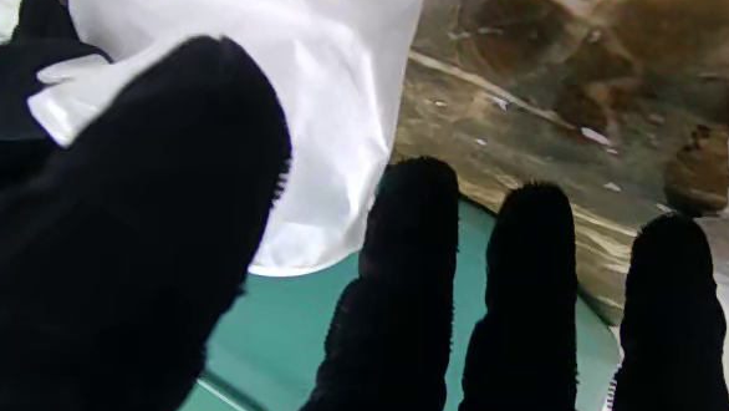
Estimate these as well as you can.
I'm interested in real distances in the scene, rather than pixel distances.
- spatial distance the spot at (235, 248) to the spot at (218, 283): 4 mm
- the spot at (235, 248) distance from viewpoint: 76 mm
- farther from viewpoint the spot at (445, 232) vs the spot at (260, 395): The spot at (260, 395)
